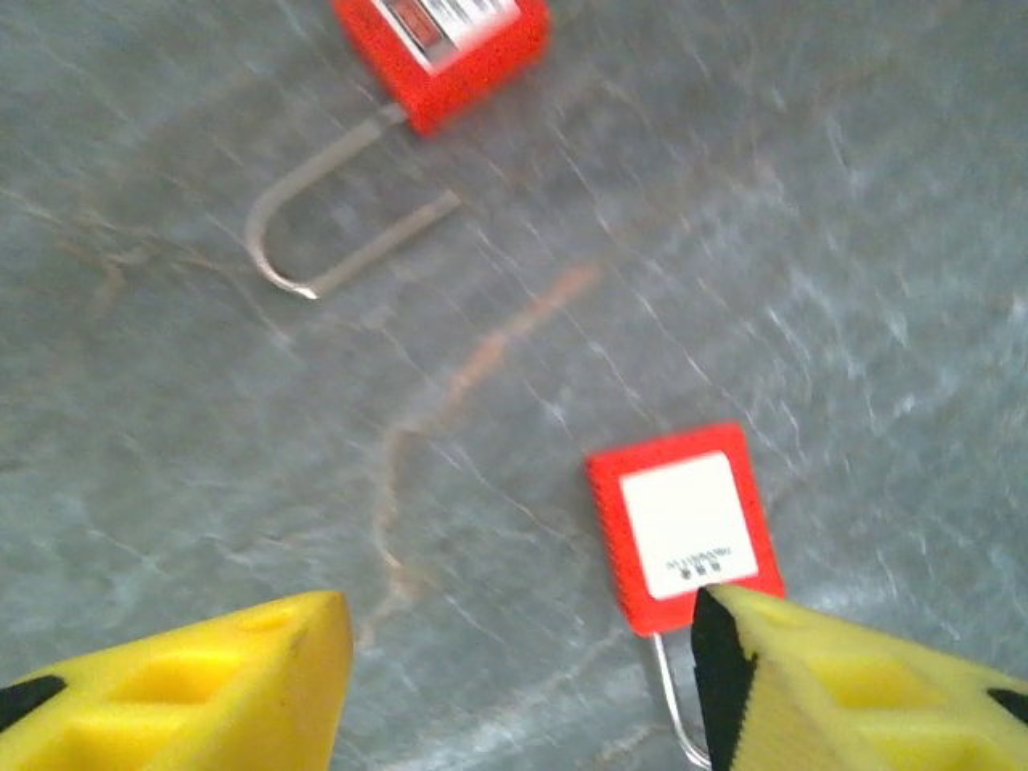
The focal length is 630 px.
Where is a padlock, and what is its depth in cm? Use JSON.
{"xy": [440, 55], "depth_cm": 16.3}
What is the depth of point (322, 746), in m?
0.086
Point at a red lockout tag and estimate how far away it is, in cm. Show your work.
Pixel: (677, 497)
Edge pixels: (607, 549), (761, 510)
Apparent size = √((761 − 607)² + (549 − 510)²) = 159 px
Actual size ≈ 3.9 cm
Depth = focal length × actual size ÷ apparent size = 630 × 3.9 ÷ 159 = 15.5 cm
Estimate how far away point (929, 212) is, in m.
0.181
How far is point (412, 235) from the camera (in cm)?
17.9
